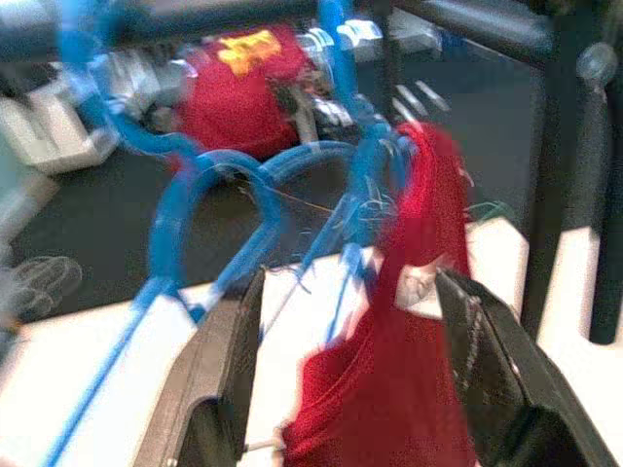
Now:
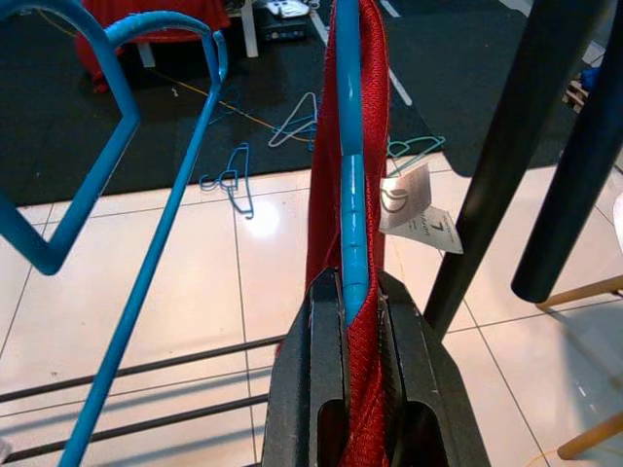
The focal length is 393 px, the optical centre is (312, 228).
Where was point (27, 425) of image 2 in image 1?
out of view
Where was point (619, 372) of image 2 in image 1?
out of view
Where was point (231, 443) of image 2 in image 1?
out of view
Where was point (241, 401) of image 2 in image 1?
out of view
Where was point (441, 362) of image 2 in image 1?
on the gripper
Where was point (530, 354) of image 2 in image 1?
out of view
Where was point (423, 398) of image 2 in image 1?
on the gripper
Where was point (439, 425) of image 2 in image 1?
on the gripper
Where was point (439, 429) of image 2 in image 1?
on the gripper
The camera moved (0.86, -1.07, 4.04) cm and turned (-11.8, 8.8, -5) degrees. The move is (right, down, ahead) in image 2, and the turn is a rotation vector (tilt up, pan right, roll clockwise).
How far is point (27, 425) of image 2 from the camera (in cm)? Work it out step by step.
Same point in image 1: out of view, so can't triangulate
Depth by eye ≈ 76.0 cm
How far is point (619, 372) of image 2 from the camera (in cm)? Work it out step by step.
Same point in image 1: out of view, so can't triangulate
Depth by eye ≈ 83.7 cm
